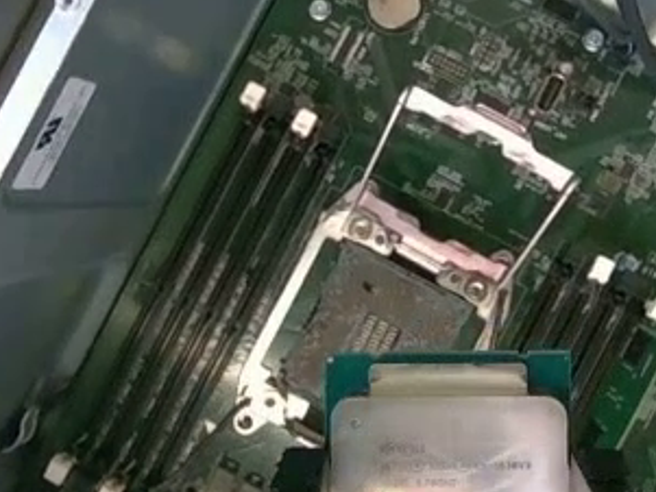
How far does the cpu cover at (502, 138) sit from point (463, 16)? Measure in cm.
Answer: ~4.7 cm.
Range to the cpu cover at (502, 138)? Measure in cm.
Answer: ~30.8 cm.
Need the closer of point (360, 377) and point (526, 51) to the camera.
Answer: Point (360, 377).
depth from camera for point (212, 123)
Measure in cm.
Answer: ~32.1 cm.
Could you estimate how far point (284, 301) is from the camera? Measure in cm.
Answer: ~31.9 cm.
70 cm — is point (463, 16) closer than that to the camera?
Answer: Yes.
